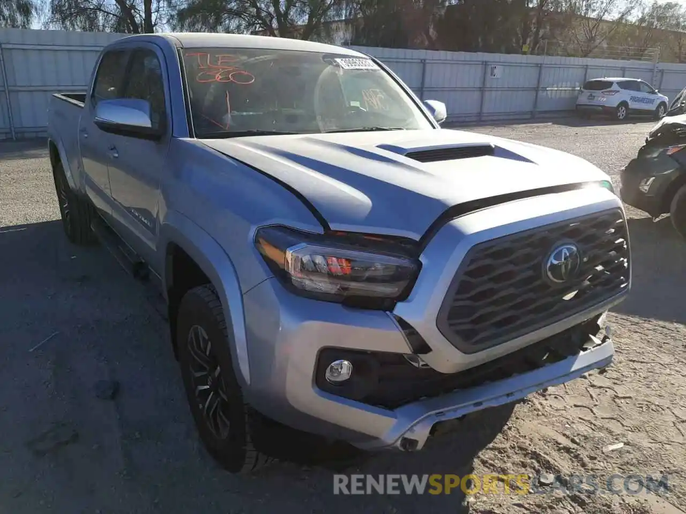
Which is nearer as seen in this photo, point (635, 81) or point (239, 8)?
point (635, 81)

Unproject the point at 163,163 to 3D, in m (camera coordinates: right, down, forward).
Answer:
(-0.92, -0.48, 2.95)

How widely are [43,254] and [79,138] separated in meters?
1.33

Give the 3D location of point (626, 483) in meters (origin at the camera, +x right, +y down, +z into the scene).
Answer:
(1.26, 1.01, 2.57)

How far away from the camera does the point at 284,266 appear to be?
2.02 meters

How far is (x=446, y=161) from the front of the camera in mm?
2627

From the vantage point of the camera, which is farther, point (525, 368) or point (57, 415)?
point (57, 415)

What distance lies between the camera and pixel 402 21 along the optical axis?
95.2 feet

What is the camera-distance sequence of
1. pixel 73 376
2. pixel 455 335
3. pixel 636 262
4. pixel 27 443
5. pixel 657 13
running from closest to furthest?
pixel 455 335 < pixel 27 443 < pixel 73 376 < pixel 636 262 < pixel 657 13

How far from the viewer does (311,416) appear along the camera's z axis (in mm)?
2041

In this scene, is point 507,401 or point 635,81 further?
point 635,81

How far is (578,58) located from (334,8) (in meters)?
11.4

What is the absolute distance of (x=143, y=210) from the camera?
10.7 ft

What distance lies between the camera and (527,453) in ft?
9.07

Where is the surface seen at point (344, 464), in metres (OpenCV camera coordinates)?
(0.01, 0.84, 2.34)

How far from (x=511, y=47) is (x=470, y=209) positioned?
112 ft

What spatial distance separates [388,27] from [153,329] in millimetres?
27876

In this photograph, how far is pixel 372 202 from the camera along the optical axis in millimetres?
2146

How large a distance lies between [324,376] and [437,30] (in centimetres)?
3215

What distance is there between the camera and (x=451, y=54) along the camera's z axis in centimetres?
1956

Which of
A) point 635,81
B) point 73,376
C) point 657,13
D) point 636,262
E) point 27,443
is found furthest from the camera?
point 657,13

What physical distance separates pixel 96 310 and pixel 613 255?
3483 mm

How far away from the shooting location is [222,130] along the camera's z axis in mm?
3072
